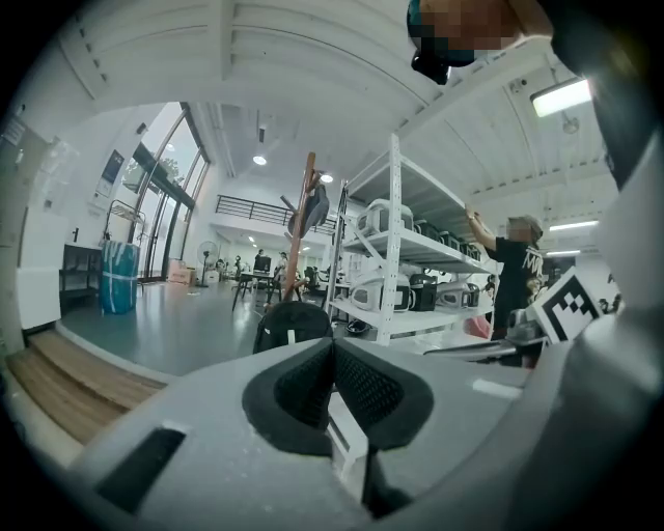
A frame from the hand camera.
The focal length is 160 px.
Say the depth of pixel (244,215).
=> Around 5.61 meters.
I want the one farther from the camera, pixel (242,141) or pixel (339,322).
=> My answer is pixel (242,141).
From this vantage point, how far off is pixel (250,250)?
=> Pixel (250,250) sits about 5.65 meters away.
